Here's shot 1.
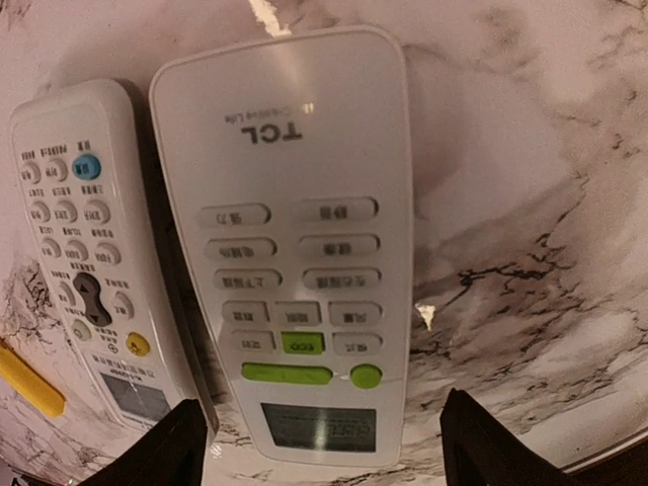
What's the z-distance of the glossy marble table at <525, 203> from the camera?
Somewhere near 0.079 m.

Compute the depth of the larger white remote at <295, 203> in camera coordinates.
Its depth is about 0.072 m.

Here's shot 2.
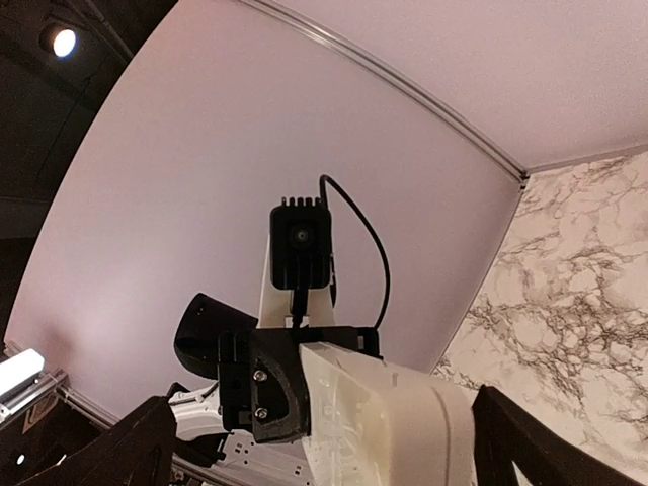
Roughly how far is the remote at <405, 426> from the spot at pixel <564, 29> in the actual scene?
I get 0.561 m.

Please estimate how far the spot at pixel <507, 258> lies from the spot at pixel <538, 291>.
Approximately 0.140 m.

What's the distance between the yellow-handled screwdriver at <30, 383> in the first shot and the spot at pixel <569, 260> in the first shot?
They're about 0.281 m apart.

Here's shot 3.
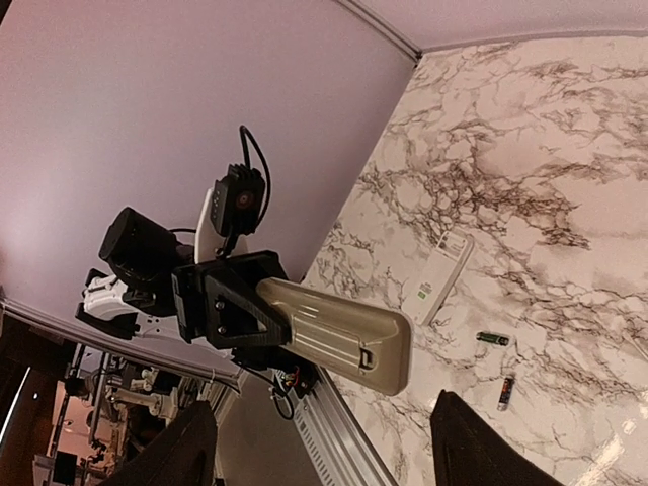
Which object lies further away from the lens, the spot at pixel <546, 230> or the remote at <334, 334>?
The spot at pixel <546, 230> is further.

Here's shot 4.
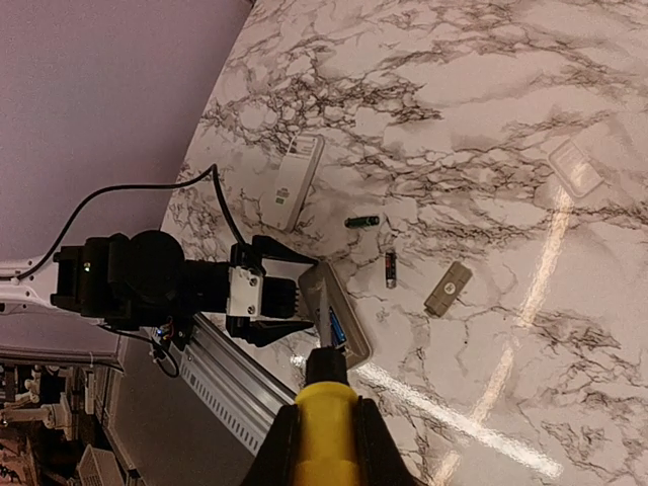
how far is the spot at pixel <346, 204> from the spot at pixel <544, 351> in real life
0.283 m or so.

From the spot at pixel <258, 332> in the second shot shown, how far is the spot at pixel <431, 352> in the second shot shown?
Best guess: 0.648 m.

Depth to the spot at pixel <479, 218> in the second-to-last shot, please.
The camera is 0.459 m from the spot at pixel <479, 218> in the second-to-last shot.

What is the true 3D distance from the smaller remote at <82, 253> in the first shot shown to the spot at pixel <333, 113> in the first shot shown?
Estimated: 0.073 m.

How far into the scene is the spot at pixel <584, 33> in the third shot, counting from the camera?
Looks like 0.360 m.

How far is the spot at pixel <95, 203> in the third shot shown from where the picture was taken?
0.664 m from the camera.

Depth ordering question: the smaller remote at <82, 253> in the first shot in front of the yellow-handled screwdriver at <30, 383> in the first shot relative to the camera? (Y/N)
Y

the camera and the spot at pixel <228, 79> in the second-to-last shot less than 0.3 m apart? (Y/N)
N

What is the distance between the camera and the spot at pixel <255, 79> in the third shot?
It's roughly 0.711 m from the lens.

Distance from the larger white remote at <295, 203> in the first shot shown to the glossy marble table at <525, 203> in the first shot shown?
It's about 0.059 m.

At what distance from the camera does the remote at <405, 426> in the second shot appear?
Roughly 0.045 m.

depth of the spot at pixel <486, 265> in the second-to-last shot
0.422 m from the camera.

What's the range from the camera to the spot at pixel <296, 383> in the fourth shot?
It's about 0.429 m away.

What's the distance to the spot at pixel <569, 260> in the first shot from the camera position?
It's roughly 0.083 m from the lens.

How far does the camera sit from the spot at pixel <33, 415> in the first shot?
Approximately 0.210 m.

